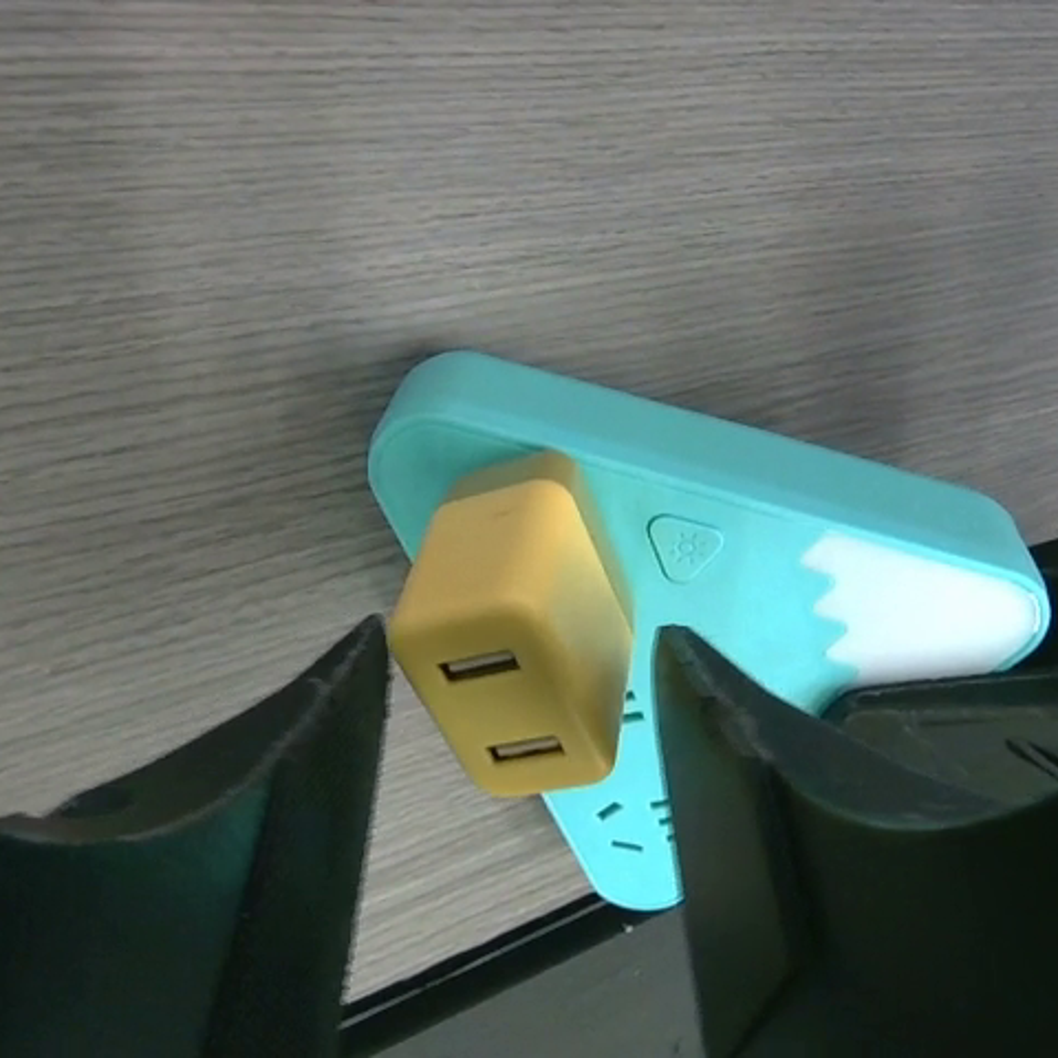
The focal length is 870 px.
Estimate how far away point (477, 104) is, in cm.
17.9
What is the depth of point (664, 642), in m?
0.134
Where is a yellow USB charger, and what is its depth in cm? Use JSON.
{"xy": [508, 627], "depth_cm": 12.3}
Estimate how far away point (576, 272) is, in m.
0.200
